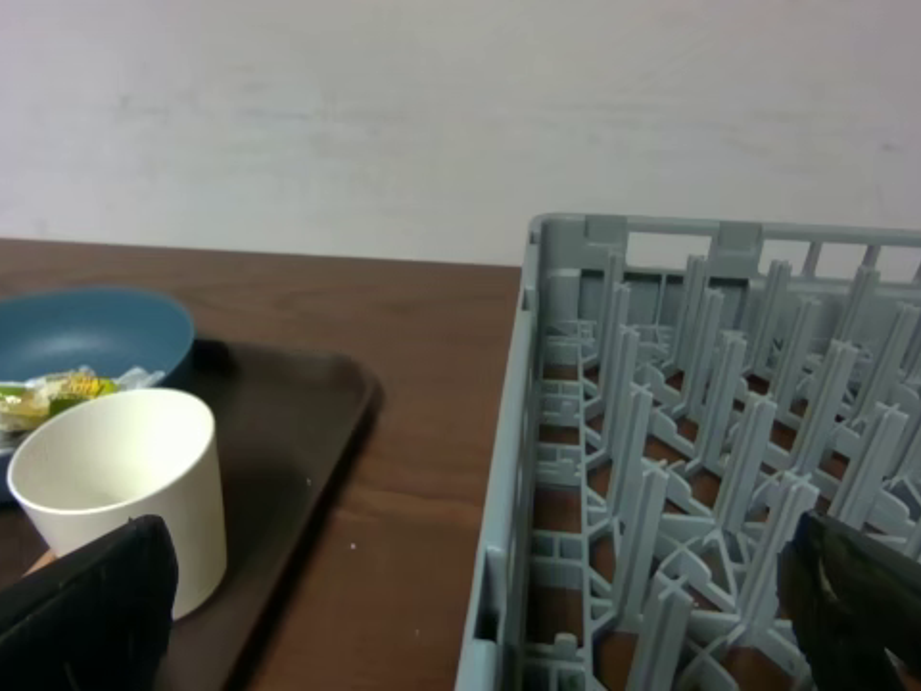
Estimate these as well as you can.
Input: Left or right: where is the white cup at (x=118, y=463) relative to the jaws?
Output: Pretty sure it's left.
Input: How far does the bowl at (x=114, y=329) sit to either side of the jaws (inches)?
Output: 10.1 in to the left, roughly.
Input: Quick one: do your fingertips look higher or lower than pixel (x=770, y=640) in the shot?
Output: In the shot, the fingertips appear higher than pixel (x=770, y=640).
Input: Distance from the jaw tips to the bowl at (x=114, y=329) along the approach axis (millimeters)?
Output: 335 mm.
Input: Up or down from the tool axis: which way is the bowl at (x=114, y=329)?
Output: In the gripper's frame, pointing straight at the bowl at (x=114, y=329) requires the gripper to move down.
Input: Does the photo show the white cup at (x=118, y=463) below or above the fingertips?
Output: In the photo, the white cup at (x=118, y=463) is above the fingertips.
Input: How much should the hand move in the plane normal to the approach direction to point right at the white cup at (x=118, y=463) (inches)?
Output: Move 6.2 in to the left and 3.7 in down.
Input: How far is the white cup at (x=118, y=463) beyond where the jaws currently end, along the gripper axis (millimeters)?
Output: 157 mm in the pointing direction.
